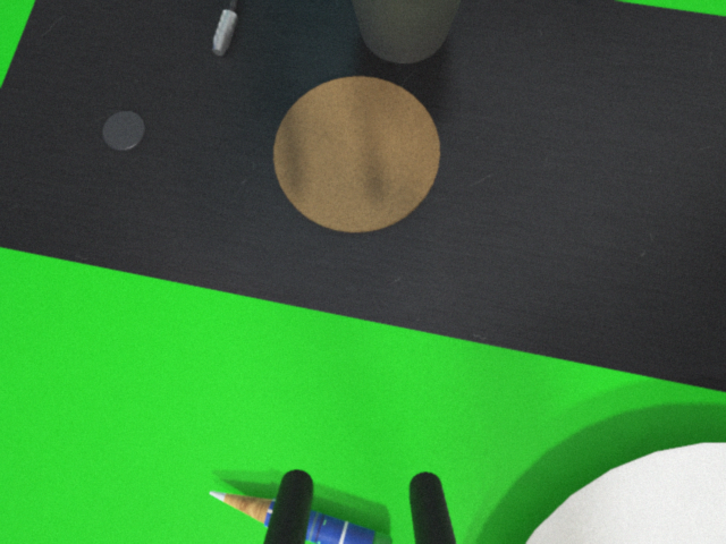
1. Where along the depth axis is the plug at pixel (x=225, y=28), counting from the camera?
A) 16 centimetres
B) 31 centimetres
B
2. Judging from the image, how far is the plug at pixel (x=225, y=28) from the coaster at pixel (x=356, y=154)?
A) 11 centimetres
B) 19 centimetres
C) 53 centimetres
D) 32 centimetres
A
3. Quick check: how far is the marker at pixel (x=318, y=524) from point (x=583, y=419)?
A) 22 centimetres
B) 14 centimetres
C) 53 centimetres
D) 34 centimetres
B
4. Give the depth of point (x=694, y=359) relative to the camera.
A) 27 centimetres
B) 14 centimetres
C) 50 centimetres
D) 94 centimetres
A
